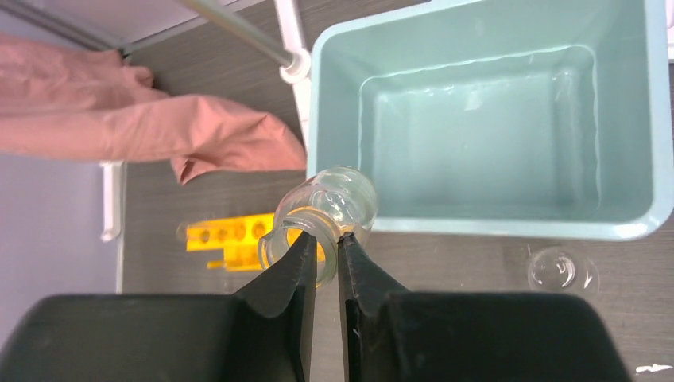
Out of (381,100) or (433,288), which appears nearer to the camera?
(433,288)

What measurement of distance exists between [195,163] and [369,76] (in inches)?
13.50

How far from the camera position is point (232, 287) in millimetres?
565

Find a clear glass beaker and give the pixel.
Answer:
(332, 207)

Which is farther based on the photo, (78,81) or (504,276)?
(78,81)

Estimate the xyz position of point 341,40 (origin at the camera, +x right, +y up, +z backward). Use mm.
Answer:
(9, 167, -369)

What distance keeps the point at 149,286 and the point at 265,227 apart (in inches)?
14.07

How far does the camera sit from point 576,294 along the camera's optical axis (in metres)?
0.368

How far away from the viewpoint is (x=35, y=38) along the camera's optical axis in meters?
0.603

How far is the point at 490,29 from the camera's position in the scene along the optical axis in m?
0.340

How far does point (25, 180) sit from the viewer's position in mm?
626

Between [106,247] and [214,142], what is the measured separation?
0.482 m

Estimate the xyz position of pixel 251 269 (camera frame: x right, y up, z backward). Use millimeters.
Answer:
(-130, -119, -552)

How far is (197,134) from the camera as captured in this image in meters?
0.434

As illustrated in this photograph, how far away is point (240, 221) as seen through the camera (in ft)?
1.500

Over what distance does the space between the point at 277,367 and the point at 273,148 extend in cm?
50.0

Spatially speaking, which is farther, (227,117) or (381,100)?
(381,100)

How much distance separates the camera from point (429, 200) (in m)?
0.442
